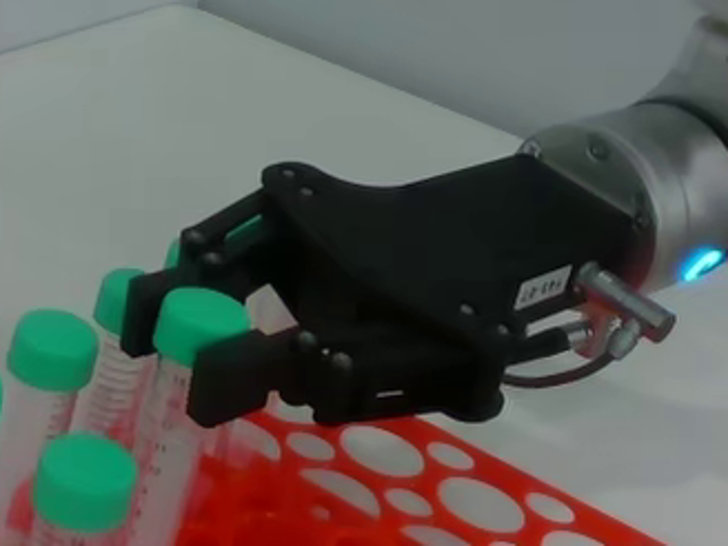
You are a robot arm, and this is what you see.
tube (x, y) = (200, 322)
